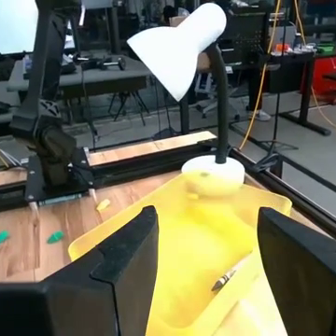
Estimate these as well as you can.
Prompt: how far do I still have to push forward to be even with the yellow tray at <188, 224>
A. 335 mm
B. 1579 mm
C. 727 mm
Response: A. 335 mm

